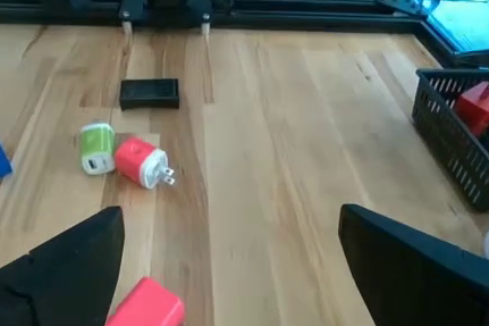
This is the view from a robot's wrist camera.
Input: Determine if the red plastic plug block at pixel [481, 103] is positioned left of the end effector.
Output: no
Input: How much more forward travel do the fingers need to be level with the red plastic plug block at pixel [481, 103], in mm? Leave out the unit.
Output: 228
